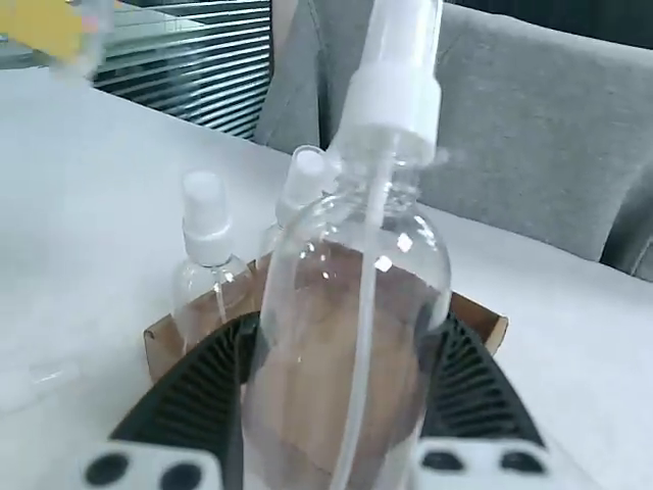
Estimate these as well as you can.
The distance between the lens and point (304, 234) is 10.8cm.
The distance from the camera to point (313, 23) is 46.2cm.
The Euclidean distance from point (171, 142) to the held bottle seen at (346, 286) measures 53.2cm.
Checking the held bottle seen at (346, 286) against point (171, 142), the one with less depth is the held bottle seen at (346, 286).
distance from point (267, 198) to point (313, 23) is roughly 18.2cm
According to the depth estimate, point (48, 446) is 24.8cm from the camera.
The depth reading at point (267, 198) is 49.7cm.
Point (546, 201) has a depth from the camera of 46.8cm.
